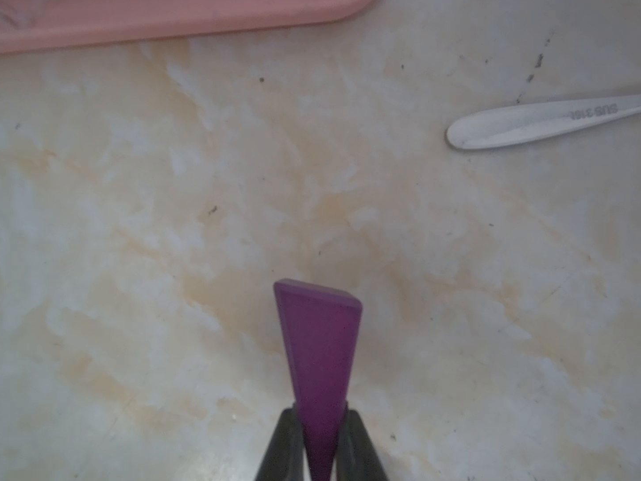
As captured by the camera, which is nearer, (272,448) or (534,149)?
(272,448)

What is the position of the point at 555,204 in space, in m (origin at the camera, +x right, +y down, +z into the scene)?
(0.100, -0.014, 0.131)

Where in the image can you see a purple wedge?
(319, 335)

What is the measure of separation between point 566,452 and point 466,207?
0.104 metres

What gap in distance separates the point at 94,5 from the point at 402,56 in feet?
0.424

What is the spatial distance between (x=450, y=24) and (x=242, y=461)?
0.635 ft

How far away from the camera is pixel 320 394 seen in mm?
85

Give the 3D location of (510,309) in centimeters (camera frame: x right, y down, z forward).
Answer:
(8.0, 2.7, 12.7)

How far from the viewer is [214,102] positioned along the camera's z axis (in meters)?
0.125

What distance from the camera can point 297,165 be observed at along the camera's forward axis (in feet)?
0.413

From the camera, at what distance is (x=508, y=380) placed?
0.126 metres

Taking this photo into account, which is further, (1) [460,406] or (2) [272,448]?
(1) [460,406]

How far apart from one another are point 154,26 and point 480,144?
0.458 ft

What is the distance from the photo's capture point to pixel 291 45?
5.06 inches

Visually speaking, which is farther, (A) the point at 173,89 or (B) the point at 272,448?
(A) the point at 173,89

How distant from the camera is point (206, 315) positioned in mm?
121

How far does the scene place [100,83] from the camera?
12.3 cm

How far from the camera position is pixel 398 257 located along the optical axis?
0.413ft
